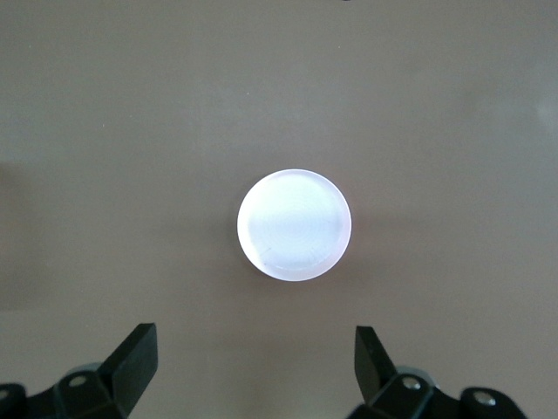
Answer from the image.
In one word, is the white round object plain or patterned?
Plain
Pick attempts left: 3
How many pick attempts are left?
3 attempts
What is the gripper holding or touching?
The gripper isn't holding or touching anything that can be seen.
Test item: indicate whether the spot located at x=295, y=223 is located left or right of the gripper. Reply in plain English.
The answer is right.
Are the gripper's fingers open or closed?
Open, spread apart
